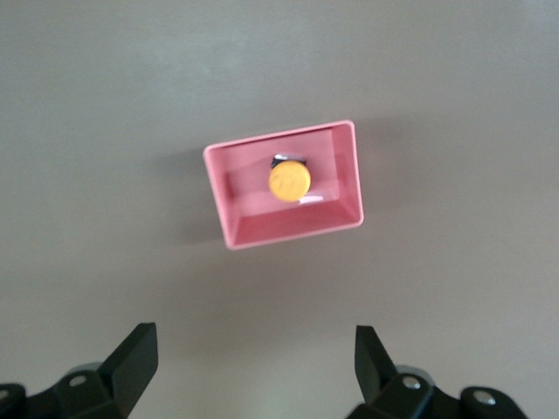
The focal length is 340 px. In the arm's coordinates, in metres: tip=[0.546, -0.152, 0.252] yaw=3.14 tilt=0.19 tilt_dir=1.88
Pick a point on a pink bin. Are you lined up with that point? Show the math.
Pink bin: pixel (249, 196)
Spot straight below the gripper: (258, 199)
Offset right in the picture ≈ -0.010 m
Offset up in the picture ≈ 0.004 m
Picture right, in the arm's axes = (cos(yaw), sin(yaw)) = (cos(3.14), sin(3.14)) = (-1.000, 0.002)
Picture up, in the arm's axes = (-sin(yaw), cos(yaw)) = (-0.002, -1.000)
Move = offset right × picture right + offset up × picture up = -0.010 × (-1.000, 0.002) + 0.004 × (-0.002, -1.000) = (0.010, -0.004) m
New position = tip + move = (0.546, -0.152) + (0.010, -0.004) = (0.556, -0.156) m
Distance to move = √(0.010² + (-0.004)²) = 0.011 m
Lined up (within 0.02 m)? 0.011 < 0.02, so yes
